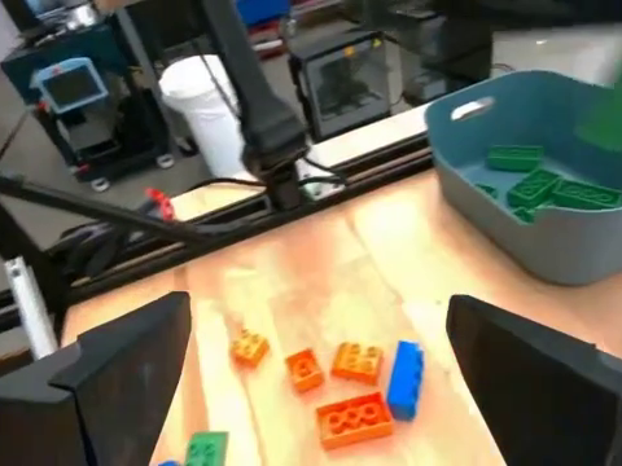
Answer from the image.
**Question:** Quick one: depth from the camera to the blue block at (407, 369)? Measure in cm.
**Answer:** 38.0

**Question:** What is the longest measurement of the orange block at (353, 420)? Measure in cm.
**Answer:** 6.4

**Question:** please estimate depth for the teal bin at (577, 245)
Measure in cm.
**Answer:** 38.7

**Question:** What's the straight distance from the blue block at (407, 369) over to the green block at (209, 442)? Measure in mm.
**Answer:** 194

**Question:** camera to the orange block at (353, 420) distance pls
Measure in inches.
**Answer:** 14.7

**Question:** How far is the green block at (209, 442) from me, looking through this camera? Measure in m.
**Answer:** 0.390

